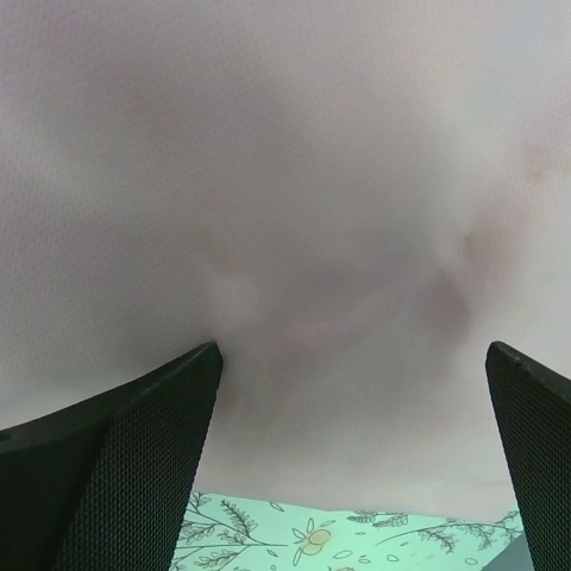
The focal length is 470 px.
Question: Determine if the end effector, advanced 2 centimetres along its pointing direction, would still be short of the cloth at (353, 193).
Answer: yep

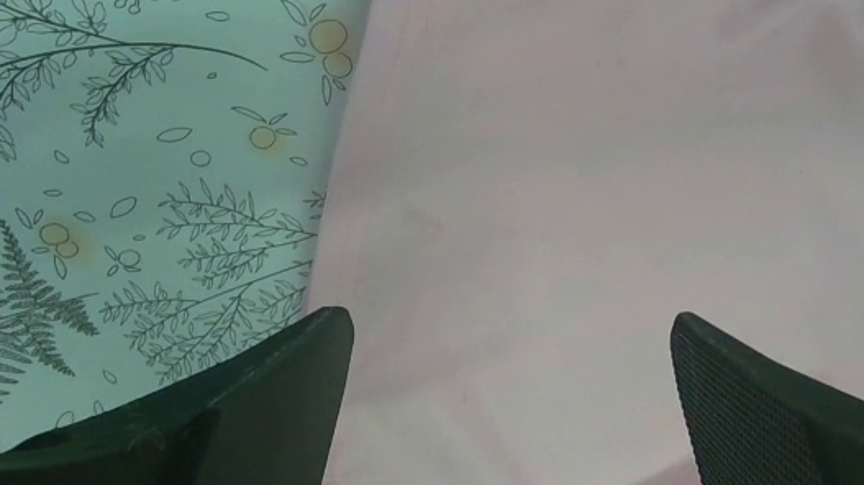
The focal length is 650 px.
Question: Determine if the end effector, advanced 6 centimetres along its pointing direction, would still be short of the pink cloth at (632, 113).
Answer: yep

